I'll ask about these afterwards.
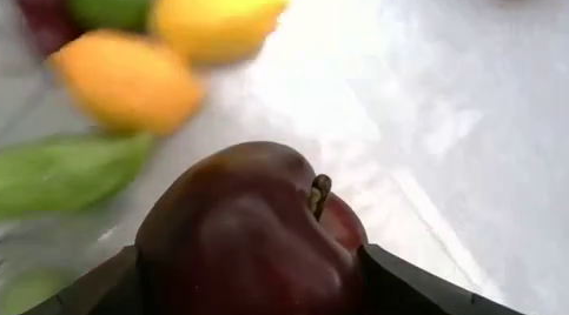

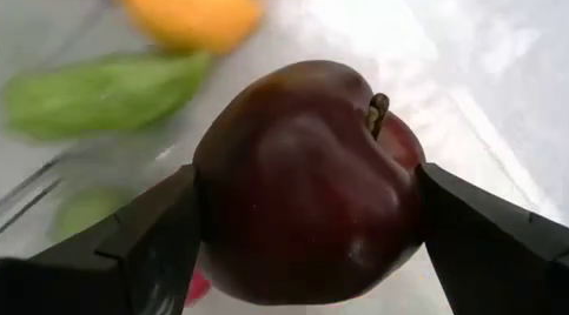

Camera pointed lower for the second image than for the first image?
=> Yes.
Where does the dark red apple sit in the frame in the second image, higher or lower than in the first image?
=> Higher.
